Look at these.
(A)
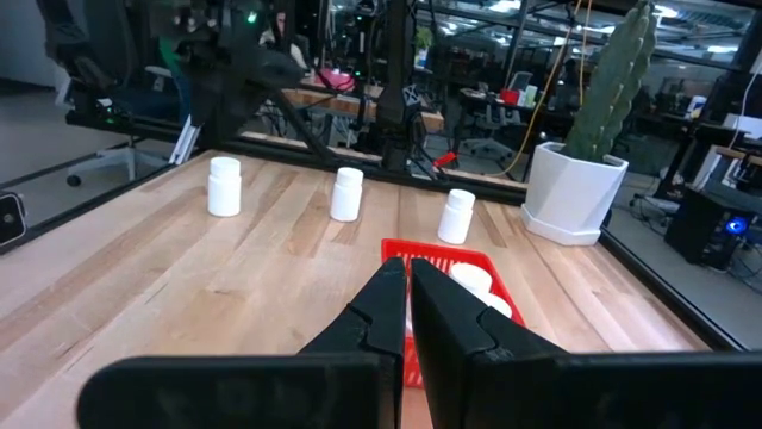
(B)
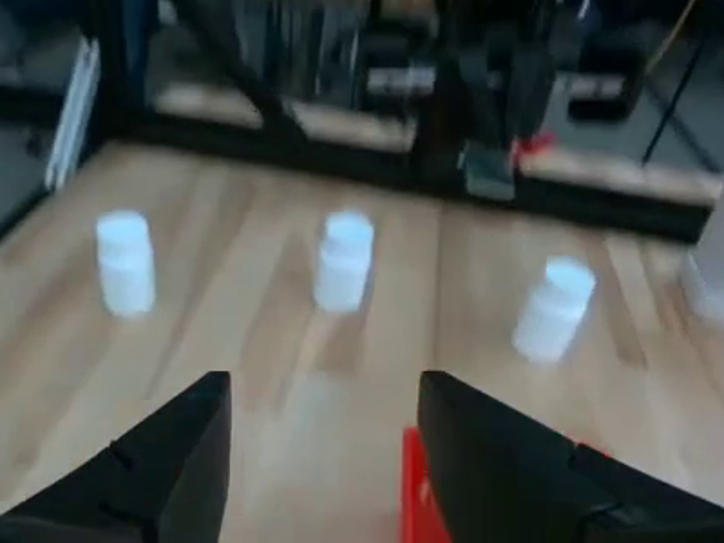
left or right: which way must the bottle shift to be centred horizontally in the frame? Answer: right
